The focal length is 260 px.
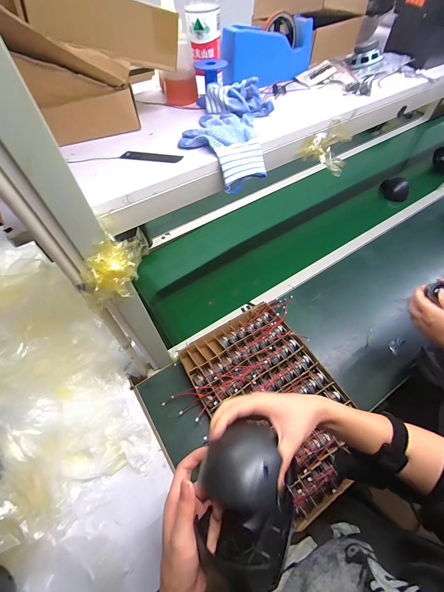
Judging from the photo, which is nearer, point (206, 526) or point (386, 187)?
point (206, 526)

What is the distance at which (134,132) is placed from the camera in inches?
18.47

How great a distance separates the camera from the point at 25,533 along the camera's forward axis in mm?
426

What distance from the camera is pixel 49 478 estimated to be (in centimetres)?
53.4

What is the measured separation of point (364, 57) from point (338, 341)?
703mm

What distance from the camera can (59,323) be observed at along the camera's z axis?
2.060 ft

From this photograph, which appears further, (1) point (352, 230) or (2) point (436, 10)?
(1) point (352, 230)

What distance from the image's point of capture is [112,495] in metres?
0.577

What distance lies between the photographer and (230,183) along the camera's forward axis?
1.397 feet

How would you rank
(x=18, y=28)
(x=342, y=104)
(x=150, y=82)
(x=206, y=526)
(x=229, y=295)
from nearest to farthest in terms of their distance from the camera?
(x=206, y=526)
(x=18, y=28)
(x=342, y=104)
(x=150, y=82)
(x=229, y=295)

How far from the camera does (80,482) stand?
568 mm

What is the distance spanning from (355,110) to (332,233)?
2.164ft

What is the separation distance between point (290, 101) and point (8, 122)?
20.27 inches

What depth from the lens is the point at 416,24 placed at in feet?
1.887

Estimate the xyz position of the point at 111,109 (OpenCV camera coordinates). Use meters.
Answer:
(-0.183, -0.311, 0.435)

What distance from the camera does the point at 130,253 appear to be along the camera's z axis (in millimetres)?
387

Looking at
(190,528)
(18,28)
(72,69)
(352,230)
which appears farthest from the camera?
(352,230)

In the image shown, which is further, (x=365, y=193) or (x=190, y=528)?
(x=365, y=193)

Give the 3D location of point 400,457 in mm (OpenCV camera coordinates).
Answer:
(231, 209, 339)

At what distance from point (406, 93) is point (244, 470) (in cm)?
80.8

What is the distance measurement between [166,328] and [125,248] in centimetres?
55.7

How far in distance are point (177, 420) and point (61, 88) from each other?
68.4 cm

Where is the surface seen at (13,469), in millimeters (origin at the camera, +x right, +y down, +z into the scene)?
(-390, 325, 490)
